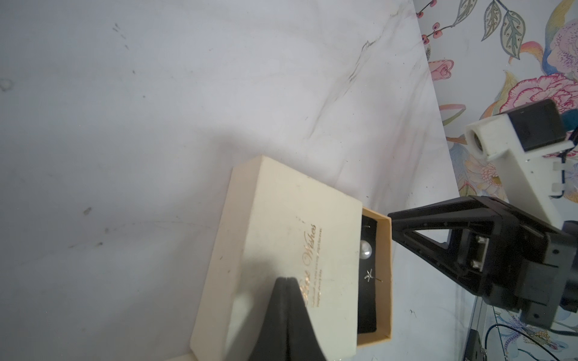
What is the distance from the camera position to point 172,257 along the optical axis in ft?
0.330

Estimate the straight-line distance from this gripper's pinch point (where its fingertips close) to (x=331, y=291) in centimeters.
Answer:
3.3

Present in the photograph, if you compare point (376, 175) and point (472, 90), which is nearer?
point (376, 175)

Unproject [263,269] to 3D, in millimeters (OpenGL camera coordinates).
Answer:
(-11, -39, -90)

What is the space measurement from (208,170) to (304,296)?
3.25 inches

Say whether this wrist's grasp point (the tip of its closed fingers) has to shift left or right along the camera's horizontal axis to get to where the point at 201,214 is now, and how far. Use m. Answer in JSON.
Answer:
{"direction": "left", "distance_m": 0.047}

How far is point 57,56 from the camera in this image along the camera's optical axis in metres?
0.085

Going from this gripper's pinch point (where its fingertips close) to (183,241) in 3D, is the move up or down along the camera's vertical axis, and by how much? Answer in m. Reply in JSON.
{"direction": "up", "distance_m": 0.019}

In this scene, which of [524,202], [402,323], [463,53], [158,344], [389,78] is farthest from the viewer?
[463,53]

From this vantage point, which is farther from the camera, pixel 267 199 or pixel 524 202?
pixel 524 202

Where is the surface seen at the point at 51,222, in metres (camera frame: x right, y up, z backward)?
(-0.091, -0.016, -0.077)

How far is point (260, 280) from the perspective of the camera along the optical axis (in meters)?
0.088

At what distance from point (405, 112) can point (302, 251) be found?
319 mm

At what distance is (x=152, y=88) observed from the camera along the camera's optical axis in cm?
10.5

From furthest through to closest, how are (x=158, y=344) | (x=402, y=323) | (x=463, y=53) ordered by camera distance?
(x=463, y=53)
(x=402, y=323)
(x=158, y=344)

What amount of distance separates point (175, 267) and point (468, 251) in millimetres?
216

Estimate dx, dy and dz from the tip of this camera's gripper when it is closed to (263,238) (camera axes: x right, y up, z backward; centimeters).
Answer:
(-1.1, 2.4, 0.3)

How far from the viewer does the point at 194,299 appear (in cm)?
10.4

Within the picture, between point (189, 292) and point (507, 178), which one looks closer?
point (189, 292)

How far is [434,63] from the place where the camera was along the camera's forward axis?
19.97 inches

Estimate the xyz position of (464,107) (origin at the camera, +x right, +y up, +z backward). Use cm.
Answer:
(42.6, 15.6, -48.5)

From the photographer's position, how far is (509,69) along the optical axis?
1.387ft

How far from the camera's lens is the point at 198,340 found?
0.304 feet

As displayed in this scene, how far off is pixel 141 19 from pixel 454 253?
0.276 m

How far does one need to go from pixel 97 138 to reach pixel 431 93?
558mm

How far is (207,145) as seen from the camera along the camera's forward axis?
11.9 cm
